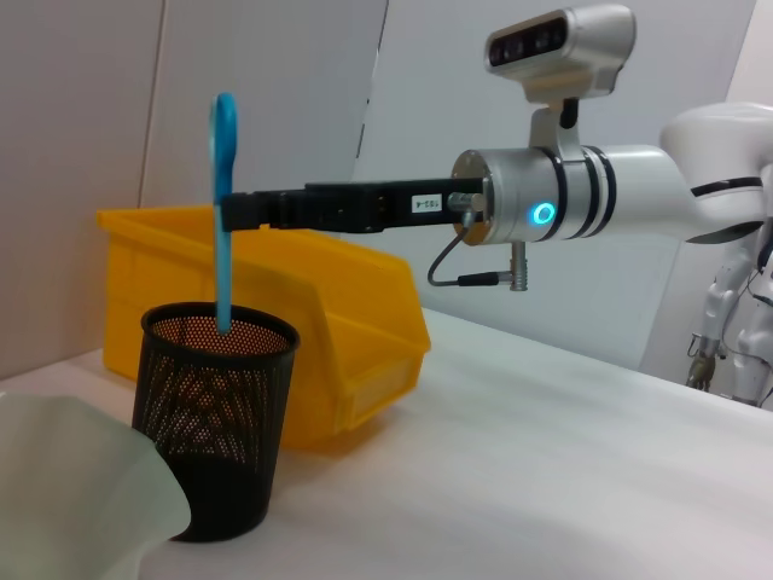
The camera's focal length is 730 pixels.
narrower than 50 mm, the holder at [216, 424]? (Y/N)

N

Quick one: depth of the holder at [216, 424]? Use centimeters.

36.8 cm

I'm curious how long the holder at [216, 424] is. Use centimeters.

11.4 cm

